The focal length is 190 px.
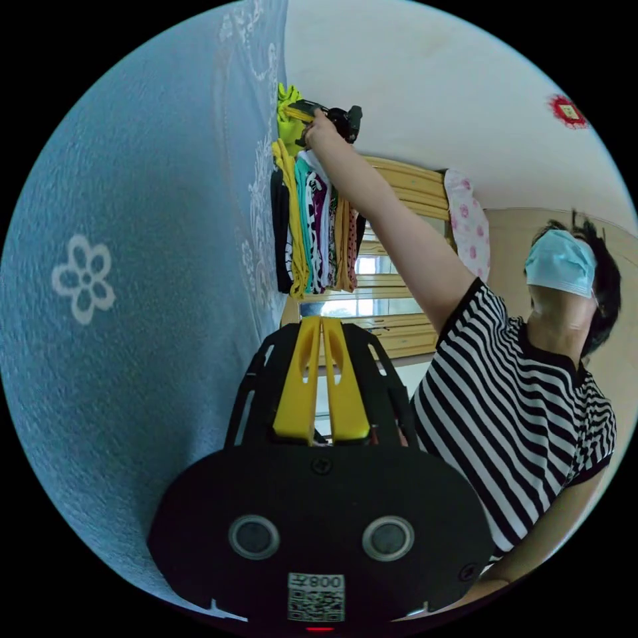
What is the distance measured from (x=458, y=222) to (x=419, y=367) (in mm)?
1535

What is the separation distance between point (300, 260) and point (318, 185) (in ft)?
0.707

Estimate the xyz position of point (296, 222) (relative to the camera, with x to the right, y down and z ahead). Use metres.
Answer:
(-0.060, -0.256, 0.428)

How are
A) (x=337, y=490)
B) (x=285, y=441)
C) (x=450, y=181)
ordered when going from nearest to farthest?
1. (x=337, y=490)
2. (x=285, y=441)
3. (x=450, y=181)

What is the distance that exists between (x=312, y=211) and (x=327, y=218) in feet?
0.147

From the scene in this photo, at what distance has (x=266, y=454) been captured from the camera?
4.9 cm

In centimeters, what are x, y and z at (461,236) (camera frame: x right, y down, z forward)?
(131.6, -81.7, 133.0)

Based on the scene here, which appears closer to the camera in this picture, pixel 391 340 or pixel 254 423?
pixel 254 423

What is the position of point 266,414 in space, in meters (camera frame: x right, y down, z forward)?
(-0.021, 0.035, 0.066)

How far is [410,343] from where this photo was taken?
1.858 meters

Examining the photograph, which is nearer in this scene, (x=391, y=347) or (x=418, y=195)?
(x=418, y=195)

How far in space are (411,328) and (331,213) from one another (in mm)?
1667

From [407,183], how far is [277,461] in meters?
1.850

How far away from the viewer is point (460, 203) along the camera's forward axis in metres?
1.208

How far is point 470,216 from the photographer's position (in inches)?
49.09

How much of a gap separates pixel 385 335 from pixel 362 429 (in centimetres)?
182.0

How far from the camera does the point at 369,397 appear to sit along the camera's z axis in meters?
0.073

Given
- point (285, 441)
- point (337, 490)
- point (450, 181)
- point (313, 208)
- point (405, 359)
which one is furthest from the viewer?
point (405, 359)

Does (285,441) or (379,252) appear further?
(379,252)

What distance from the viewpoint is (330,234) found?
468 mm

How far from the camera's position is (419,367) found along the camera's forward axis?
1.867 m

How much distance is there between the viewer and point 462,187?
3.716 feet

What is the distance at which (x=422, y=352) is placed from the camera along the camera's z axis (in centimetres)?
192.7
